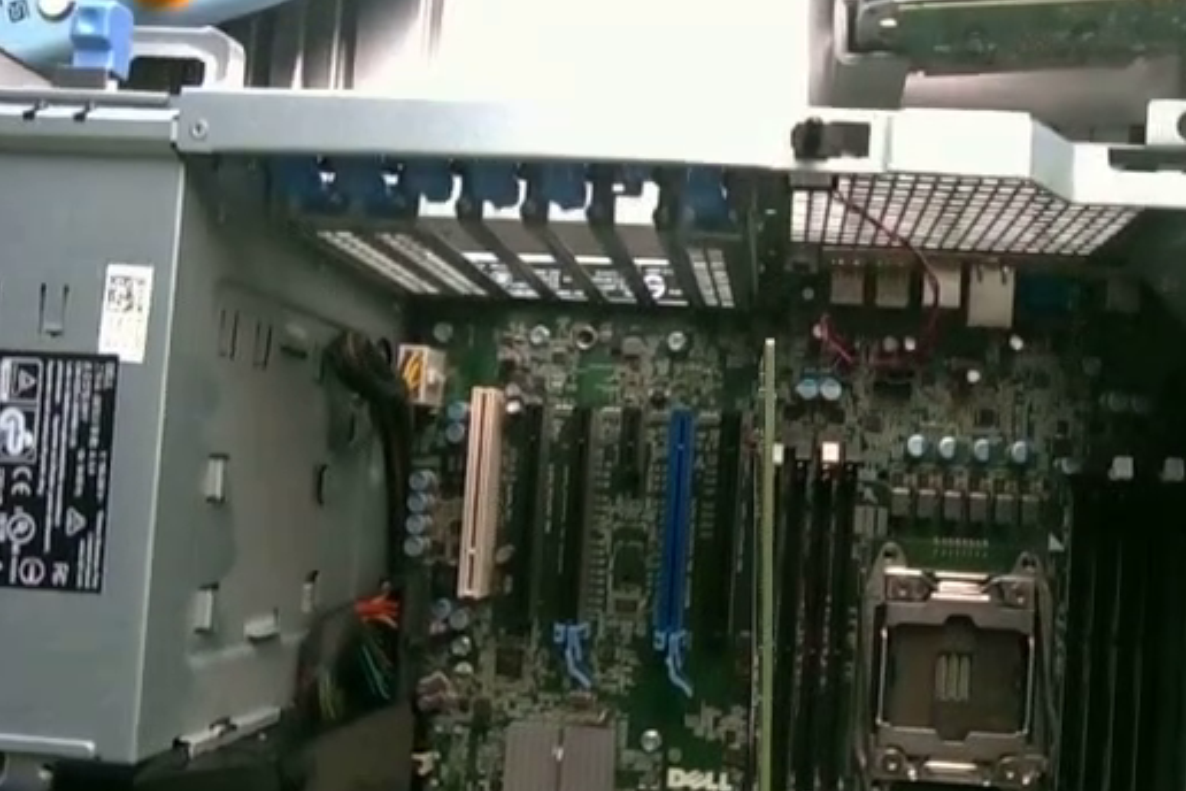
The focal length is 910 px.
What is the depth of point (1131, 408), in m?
0.364
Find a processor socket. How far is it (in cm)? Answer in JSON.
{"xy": [948, 674], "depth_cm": 36.4}
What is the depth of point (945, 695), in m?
0.364
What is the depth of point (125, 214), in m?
0.242
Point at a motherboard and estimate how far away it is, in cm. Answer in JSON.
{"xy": [837, 553], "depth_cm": 36.9}
